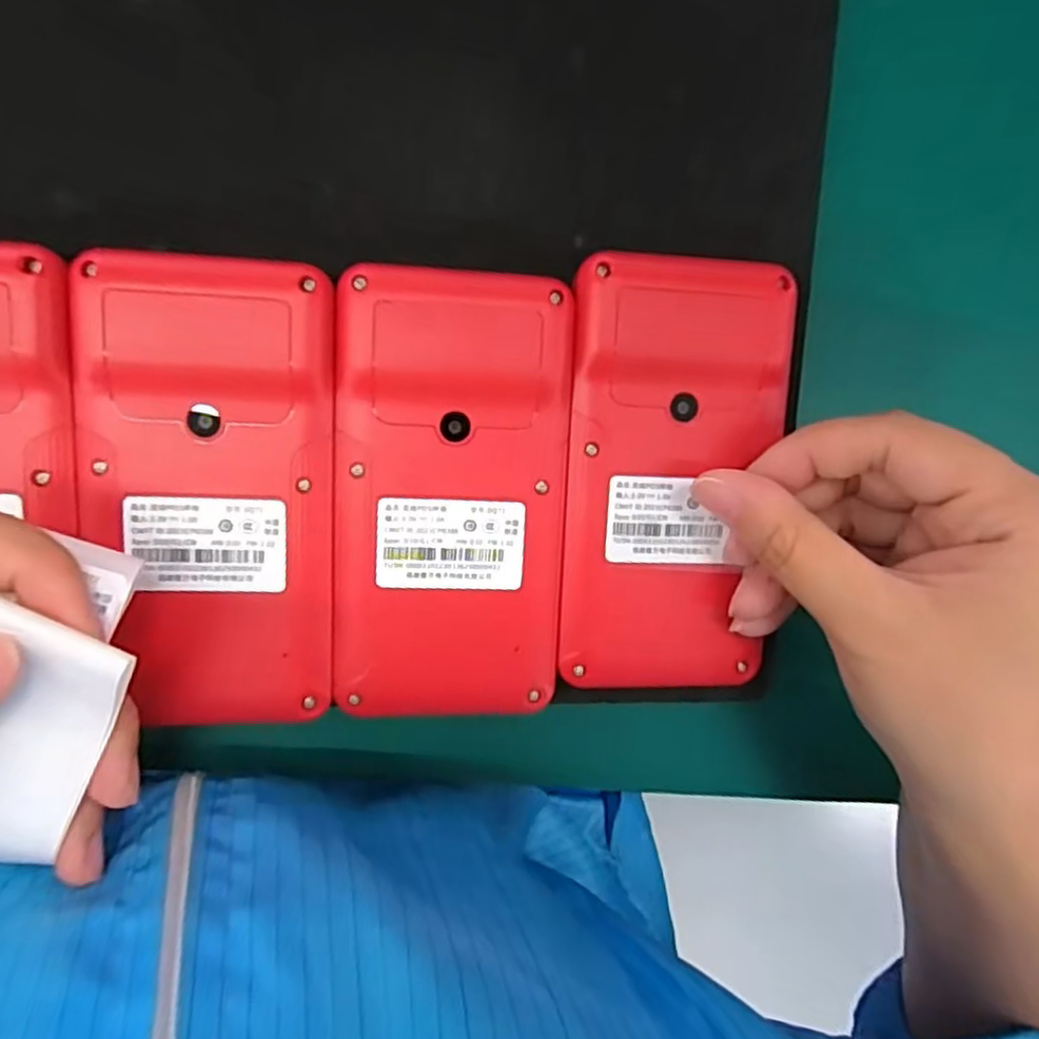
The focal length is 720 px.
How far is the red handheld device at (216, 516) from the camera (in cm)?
18.3
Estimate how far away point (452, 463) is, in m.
0.185
